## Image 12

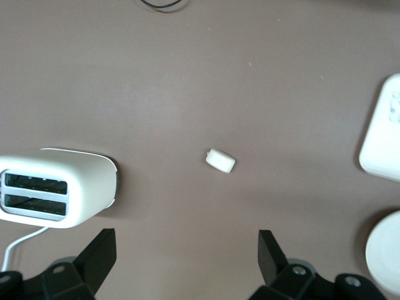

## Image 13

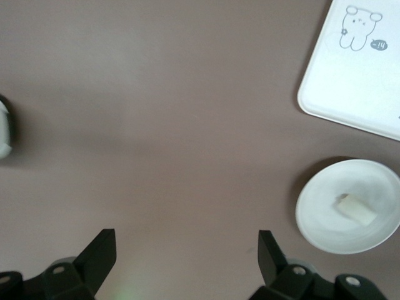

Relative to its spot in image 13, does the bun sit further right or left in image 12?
left
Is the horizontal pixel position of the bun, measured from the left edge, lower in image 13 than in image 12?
no
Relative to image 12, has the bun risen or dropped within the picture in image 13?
dropped
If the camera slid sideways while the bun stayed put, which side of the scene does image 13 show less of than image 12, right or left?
right
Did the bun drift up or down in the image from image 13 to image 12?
up
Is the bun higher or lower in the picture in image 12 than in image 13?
higher
